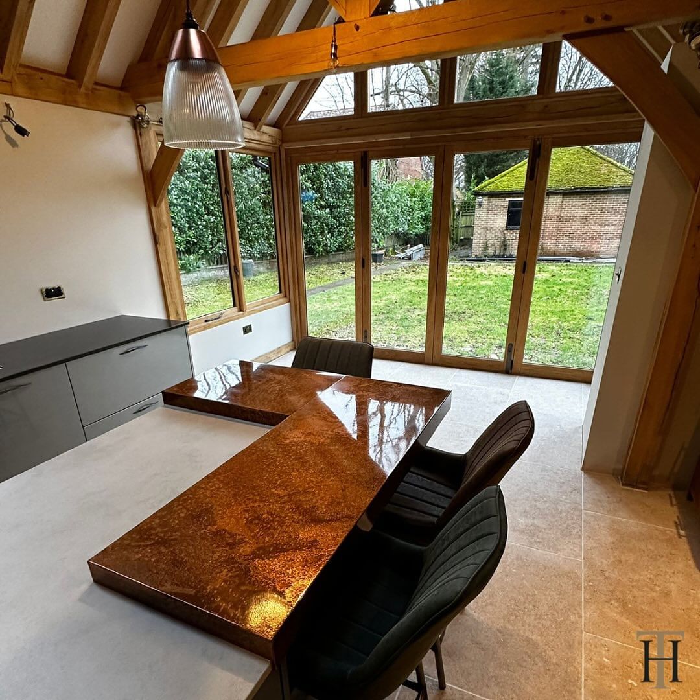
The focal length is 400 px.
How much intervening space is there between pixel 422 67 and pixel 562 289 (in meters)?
2.39

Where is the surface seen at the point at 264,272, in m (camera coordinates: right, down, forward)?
(-0.97, -0.88, 4.61)

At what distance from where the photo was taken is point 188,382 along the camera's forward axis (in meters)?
1.97

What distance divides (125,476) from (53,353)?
1.39 meters

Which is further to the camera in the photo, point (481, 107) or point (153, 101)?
point (481, 107)

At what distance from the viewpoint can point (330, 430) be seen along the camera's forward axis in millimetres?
1515

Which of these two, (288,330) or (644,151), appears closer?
(644,151)

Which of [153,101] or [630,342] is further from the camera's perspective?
[153,101]

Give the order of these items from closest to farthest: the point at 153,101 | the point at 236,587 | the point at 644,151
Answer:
the point at 236,587
the point at 644,151
the point at 153,101

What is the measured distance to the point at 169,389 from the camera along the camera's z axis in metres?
1.87

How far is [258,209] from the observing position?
438cm

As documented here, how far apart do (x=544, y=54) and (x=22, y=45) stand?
3.60m

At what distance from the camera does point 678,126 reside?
6.18 feet

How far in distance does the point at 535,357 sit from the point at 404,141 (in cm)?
248

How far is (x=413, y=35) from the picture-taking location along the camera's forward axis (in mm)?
2148

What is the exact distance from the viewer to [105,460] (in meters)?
1.41

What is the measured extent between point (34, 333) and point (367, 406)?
2329 millimetres

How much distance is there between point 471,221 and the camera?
3885 millimetres

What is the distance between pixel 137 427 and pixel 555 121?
12.4 feet

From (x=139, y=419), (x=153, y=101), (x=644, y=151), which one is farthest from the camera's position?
(x=153, y=101)

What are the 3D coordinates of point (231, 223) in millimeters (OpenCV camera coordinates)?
(-1176, -1260, 4016)

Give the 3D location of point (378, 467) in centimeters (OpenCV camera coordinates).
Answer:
(9, 37, 127)

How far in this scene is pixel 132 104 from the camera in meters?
2.96
